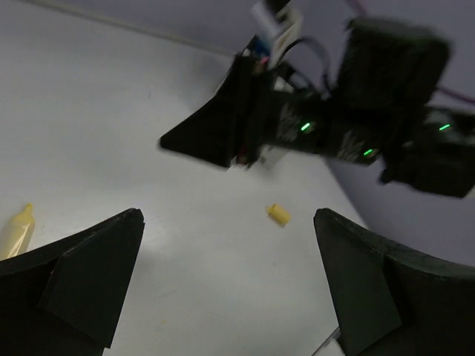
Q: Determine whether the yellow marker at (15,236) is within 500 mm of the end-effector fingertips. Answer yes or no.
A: yes
